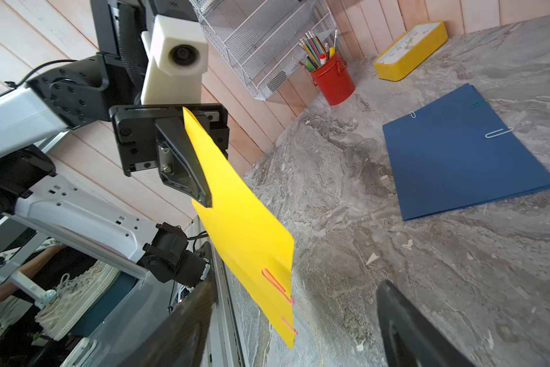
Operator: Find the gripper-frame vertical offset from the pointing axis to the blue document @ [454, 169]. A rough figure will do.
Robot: Go 4 cm down.
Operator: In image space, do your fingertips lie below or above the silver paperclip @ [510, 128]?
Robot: In the image, the fingertips are below the silver paperclip @ [510, 128].
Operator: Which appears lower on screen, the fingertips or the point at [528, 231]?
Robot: The fingertips are lower in the picture.
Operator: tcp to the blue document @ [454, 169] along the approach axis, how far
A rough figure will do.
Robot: The blue document @ [454, 169] is 21 cm ahead.
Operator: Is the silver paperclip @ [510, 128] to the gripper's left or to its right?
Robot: Looks like right.
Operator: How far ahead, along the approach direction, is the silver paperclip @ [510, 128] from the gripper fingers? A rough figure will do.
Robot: Approx. 22 cm.
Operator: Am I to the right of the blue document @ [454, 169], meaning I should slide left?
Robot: no
